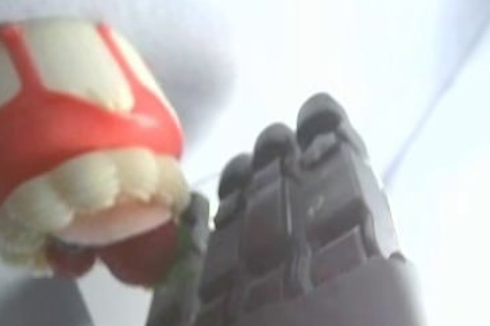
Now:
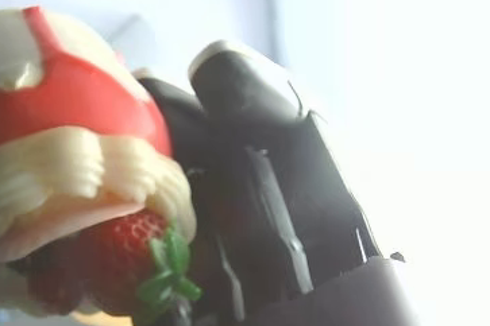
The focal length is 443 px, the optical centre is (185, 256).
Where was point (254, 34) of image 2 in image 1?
[391, 152]
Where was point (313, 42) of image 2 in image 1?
[459, 181]
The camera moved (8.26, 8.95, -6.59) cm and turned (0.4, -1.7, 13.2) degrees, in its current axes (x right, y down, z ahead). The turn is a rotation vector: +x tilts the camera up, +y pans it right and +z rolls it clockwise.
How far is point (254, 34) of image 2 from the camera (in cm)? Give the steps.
Match in image 1: (391, 152)
Lens distortion: small
Corrected for the turn = (391, 152) rotated by (-0.4, 1.7, -13.2) degrees = (377, 108)
Parallax in x = 377 − 254 = 123 px
Pixels from centre = 377 − 185 = 192 px
Depth = (focal length × move right − pixels from centre × move ahead) ÷ parallax = (443 × 8.26 − 192 × (-6.59)) ÷ 123 = (3659.18 − (-1265.28)) ÷ 123 = 4924.46 ÷ 123 = 40.0 cm
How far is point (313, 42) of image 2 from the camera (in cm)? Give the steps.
Match in image 1: (459, 181)
Lens distortion: small
Corrected for the turn = (459, 181) rotated by (-0.4, 1.7, -13.2) degrees = (452, 120)
Parallax in x = 452 − 313 = 139 px
Pixels from centre = 452 − 185 = 267 px
Depth = (focal length × move right − pixels from centre × move ahead) ÷ parallax = (443 × 8.26 − 267 × (-6.59)) ÷ 139 = (3659.18 − (-1759.53)) ÷ 139 = 5418.71 ÷ 139 = 39.0 cm
